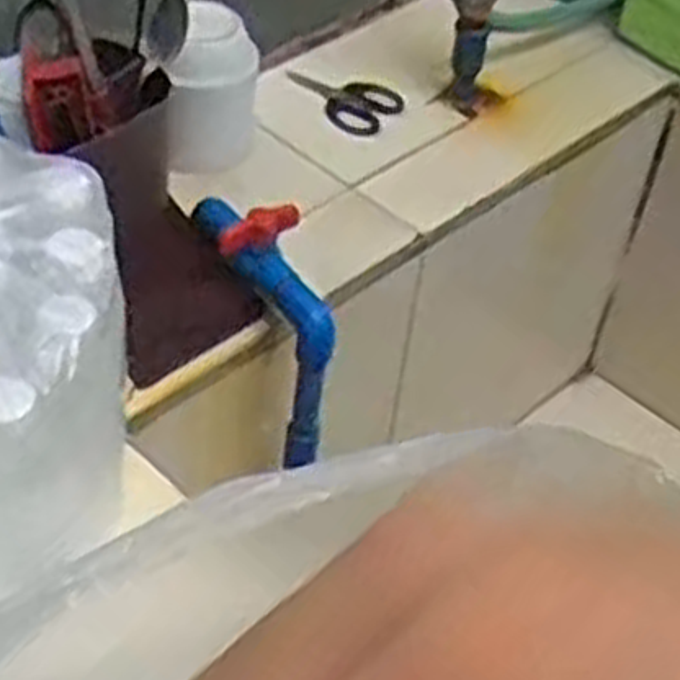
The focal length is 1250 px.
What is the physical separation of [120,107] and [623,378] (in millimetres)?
700

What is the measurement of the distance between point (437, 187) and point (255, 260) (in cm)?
29.3

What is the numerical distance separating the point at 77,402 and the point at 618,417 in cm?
92.4

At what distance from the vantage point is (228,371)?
2.953ft

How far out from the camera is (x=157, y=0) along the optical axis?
91.8 cm

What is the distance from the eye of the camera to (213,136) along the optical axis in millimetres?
1016

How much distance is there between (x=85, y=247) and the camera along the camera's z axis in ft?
2.231

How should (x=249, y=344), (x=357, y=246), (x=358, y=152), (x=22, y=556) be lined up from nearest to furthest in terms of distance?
(x=22, y=556) → (x=249, y=344) → (x=357, y=246) → (x=358, y=152)

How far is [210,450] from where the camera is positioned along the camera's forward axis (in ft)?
2.973

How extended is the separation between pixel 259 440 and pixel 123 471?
19.2 cm

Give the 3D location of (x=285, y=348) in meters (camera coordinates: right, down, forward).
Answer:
(-0.041, 0.007, 0.913)

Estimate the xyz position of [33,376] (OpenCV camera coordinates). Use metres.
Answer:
(-0.152, 0.018, 0.606)

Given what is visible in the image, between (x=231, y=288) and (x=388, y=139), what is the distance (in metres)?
0.275

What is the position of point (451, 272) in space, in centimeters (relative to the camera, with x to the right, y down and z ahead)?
(11.7, -7.1, 135.0)

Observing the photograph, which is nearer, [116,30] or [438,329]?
[116,30]

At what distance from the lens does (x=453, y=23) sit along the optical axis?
1.160 metres

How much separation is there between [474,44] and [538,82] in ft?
0.299

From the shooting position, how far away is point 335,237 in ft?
3.443

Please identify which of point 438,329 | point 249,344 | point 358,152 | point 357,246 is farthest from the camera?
point 438,329

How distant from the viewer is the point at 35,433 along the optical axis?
0.609m

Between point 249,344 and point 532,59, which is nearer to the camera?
point 249,344

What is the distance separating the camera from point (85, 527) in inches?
26.66

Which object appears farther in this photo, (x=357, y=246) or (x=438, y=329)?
(x=438, y=329)
